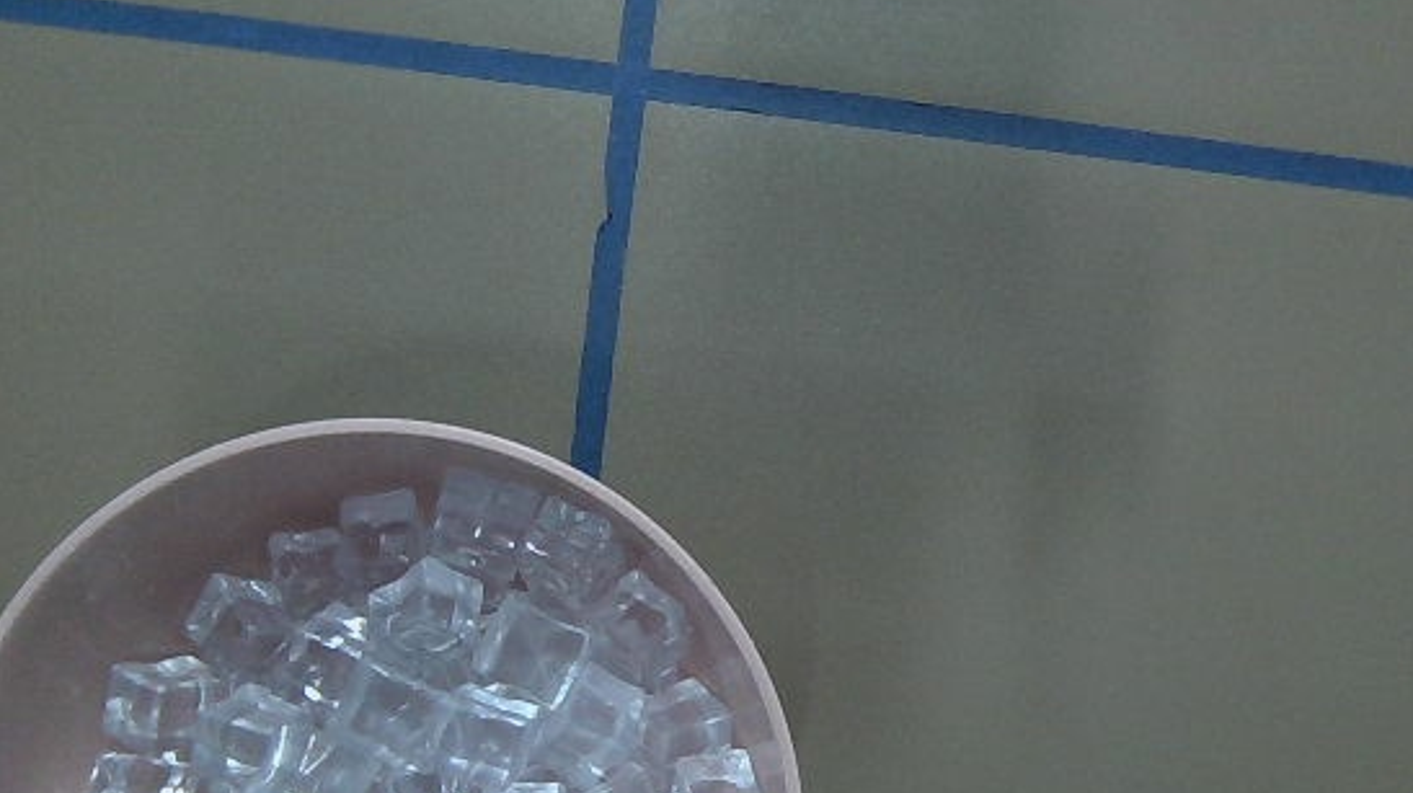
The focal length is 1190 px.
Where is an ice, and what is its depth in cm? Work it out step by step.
Position in the image: (153, 701)
Edges: (162, 659), (162, 747)
Apparent size = 747 - 659 = 88 px
Actual size: about 2.4 cm
Depth = focal length * actual size / apparent size = 1190 * 2.4 / 88 = 32.5 cm
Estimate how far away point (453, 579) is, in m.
0.321
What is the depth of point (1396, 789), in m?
0.389
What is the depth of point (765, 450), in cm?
38.0
